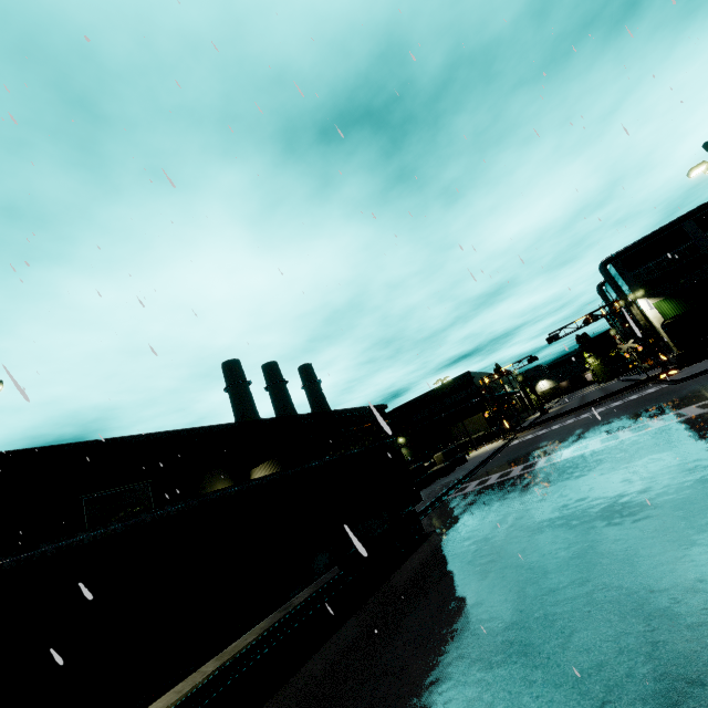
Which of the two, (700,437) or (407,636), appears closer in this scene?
(407,636)

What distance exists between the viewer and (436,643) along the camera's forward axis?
6.30 metres

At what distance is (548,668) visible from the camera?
15.2 ft

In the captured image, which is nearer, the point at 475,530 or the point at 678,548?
the point at 678,548

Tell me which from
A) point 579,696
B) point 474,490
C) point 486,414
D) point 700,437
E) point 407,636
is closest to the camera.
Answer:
point 579,696

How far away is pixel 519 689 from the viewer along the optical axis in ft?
14.7

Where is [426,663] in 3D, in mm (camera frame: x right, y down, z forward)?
(1198, 5111, 5852)

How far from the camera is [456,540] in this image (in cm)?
1188

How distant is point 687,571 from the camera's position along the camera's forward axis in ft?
17.6

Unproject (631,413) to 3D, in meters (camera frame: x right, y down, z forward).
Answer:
(18.33, 3.92, 23.42)

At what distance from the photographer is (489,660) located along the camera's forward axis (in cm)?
525

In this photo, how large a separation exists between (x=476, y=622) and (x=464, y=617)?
390mm

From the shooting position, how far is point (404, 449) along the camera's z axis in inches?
1358

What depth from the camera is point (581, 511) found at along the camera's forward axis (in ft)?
31.7

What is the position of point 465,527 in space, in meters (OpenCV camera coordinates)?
(4.10, 6.38, 13.04)

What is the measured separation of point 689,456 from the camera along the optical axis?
34.0 feet

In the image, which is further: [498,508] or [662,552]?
[498,508]

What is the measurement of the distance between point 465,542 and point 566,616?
19.9 feet

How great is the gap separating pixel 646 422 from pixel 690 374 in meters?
15.8

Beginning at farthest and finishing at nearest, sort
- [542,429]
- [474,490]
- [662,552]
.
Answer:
[542,429] → [474,490] → [662,552]

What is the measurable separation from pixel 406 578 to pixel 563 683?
260 inches

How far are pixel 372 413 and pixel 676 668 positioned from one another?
151 feet

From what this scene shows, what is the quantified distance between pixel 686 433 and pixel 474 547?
942 centimetres
